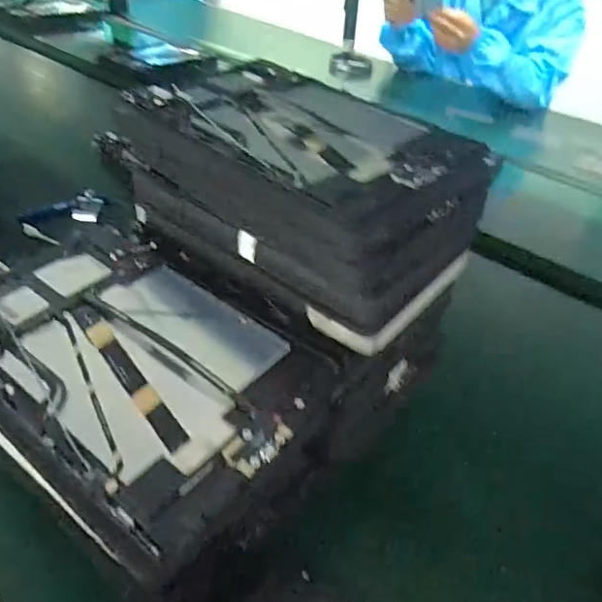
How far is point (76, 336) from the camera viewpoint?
36.0 cm

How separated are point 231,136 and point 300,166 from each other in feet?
0.202

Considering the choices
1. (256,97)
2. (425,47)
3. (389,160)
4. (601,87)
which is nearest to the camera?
(389,160)

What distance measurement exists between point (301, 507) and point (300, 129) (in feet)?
0.918

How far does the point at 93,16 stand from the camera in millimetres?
1551

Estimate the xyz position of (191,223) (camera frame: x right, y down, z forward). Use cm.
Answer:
(-8.6, -6.1, 43.8)

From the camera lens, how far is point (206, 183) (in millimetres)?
399

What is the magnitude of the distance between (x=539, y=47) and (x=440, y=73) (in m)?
0.257

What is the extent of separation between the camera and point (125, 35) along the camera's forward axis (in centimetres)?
160.5

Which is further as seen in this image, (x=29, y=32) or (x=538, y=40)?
(x=29, y=32)

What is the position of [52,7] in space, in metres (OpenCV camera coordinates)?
(-0.746, -0.883, 1.671)

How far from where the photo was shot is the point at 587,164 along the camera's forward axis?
1.180 m

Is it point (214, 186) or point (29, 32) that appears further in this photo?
point (29, 32)

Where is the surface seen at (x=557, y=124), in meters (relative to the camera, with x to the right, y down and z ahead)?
(0.616, -0.423, 1.338)

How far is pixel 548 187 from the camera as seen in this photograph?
1.306 meters

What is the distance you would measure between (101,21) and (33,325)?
1.489 m

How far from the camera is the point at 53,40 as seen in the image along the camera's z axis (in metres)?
1.511

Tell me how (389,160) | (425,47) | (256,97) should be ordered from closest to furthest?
(389,160) → (256,97) → (425,47)

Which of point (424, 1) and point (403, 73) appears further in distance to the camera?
point (403, 73)

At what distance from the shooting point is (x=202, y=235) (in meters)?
0.434

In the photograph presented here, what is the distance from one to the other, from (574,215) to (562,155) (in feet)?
0.471

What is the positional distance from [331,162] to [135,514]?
24.0 cm

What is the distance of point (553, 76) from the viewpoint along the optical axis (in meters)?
1.236
